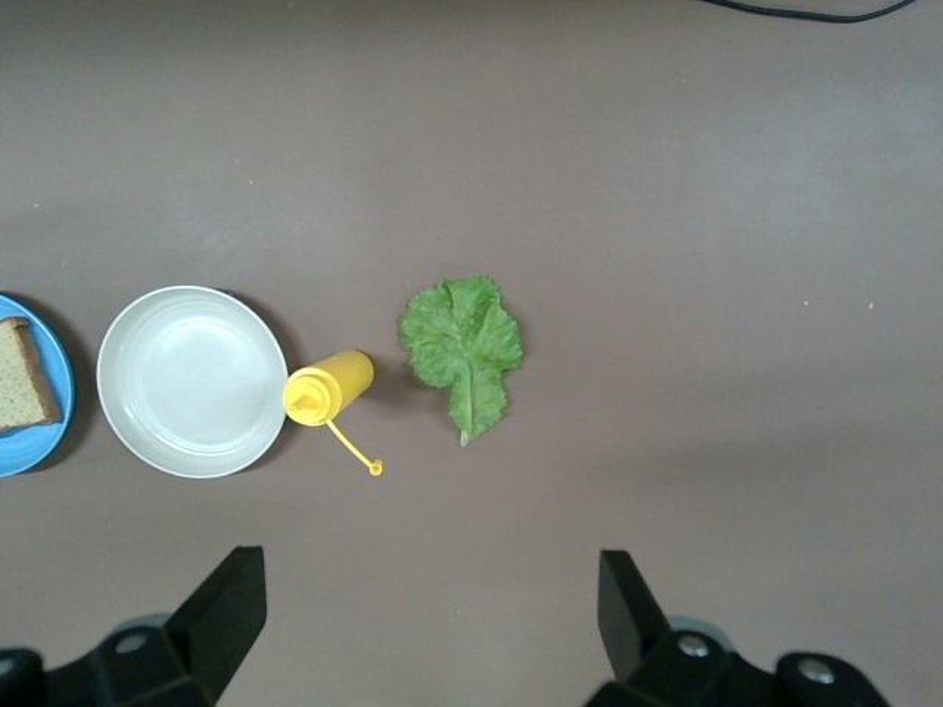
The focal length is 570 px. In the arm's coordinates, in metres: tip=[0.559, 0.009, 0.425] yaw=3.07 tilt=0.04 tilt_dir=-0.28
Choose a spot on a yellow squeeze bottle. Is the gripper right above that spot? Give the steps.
Yellow squeeze bottle: at (327, 391)
Spot straight below the gripper: (477, 371)
Gap right in the picture: about -0.113 m
Gap up in the picture: about 0.003 m
Picture right, in the arm's axes = (cos(yaw), sin(yaw)) = (cos(3.07), sin(3.07)) = (-0.997, 0.072)
Picture up, in the arm's axes = (-sin(yaw), cos(yaw)) = (-0.072, -0.997)
Move = gap right * picture right + gap up * picture up = -0.113 * (-0.997, 0.072) + 0.003 * (-0.072, -0.997) = (0.112, -0.011) m
Target = tip + move = (0.559, 0.009) + (0.112, -0.011) = (0.671, -0.002) m
Distance to move = sqrt(0.112^2 + (-0.011)^2) = 0.113 m
Lined up (within 0.02 m)? 0.113 >= 0.02, so no
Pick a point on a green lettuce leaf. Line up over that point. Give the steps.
Green lettuce leaf: at (463, 348)
Spot straight below the gripper: (477, 371)
Gap right in the picture: about -0.014 m
Gap up in the picture: about 0.023 m
Picture right, in the arm's axes = (cos(yaw), sin(yaw)) = (cos(3.07), sin(3.07)) = (-0.997, 0.072)
Picture up, in the arm's axes = (-sin(yaw), cos(yaw)) = (-0.072, -0.997)
Move = gap right * picture right + gap up * picture up = -0.014 * (-0.997, 0.072) + 0.023 * (-0.072, -0.997) = (0.012, -0.024) m
Target = tip + move = (0.559, 0.009) + (0.012, -0.024) = (0.571, -0.015) m
Distance to move = sqrt(0.012^2 + (-0.024)^2) = 0.027 m
Lined up before the move (within 0.02 m)? 0.027 >= 0.02, so no
